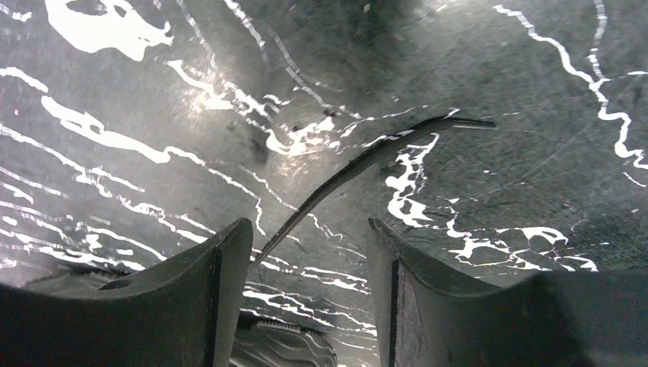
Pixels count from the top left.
- Now determine: the spot at column 455, row 43 or the spot at column 400, row 162, which is farther from the camera?
- the spot at column 400, row 162
- Is it the spot at column 581, row 95 or the spot at column 621, row 221 that's closer to the camera?
- the spot at column 581, row 95
- I'd like the distance from the camera to the spot at column 194, row 332.
- 3.1 in
